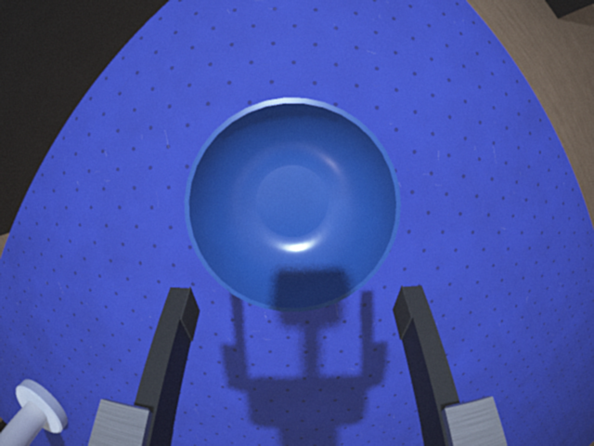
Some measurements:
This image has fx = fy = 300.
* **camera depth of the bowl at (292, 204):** 21.7 centimeters
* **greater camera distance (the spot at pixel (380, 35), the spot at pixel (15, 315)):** the spot at pixel (15, 315)
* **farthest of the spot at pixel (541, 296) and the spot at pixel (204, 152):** the spot at pixel (541, 296)
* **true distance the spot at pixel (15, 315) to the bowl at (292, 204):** 36.5 centimeters
